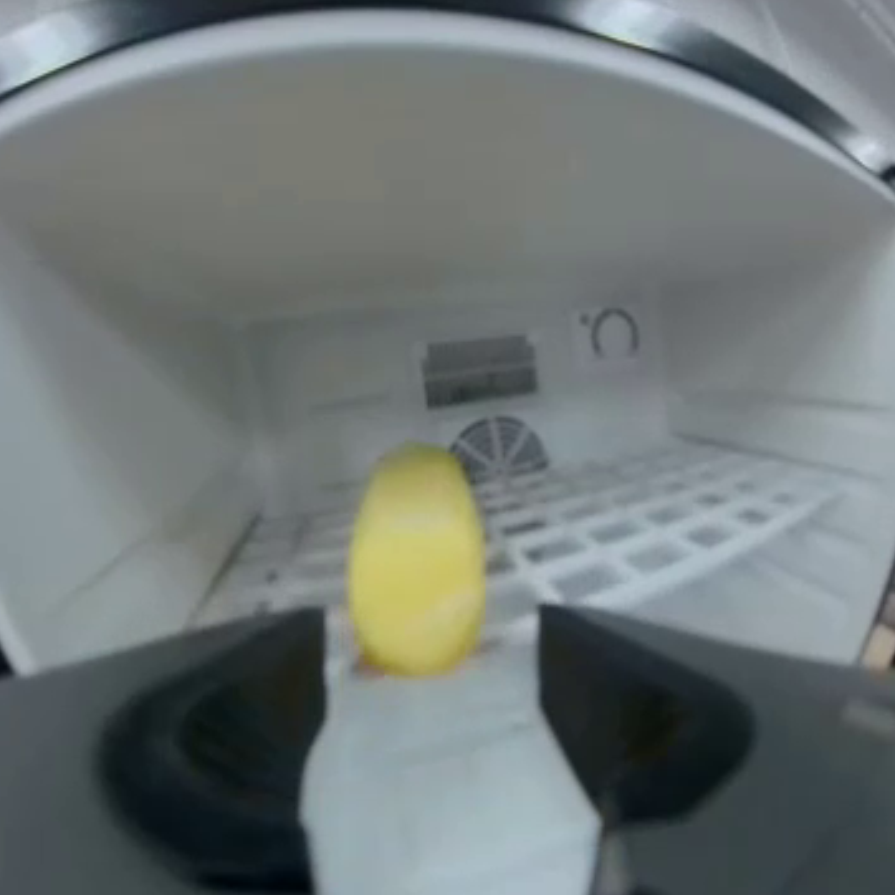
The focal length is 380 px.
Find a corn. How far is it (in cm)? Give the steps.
Position in the image: (418, 557)
Endpoints: (347, 560), (484, 560)
Size in pixels = 484 - 347 = 137 px
Real size: about 4.3 cm
Depth = focal length * real size / size in pixels = 380 * 4.3 / 137 = 11.9 cm
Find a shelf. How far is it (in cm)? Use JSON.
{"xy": [704, 522], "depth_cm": 16.3}
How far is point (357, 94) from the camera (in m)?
0.062
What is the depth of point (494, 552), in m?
0.174
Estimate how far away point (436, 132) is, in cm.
7.9
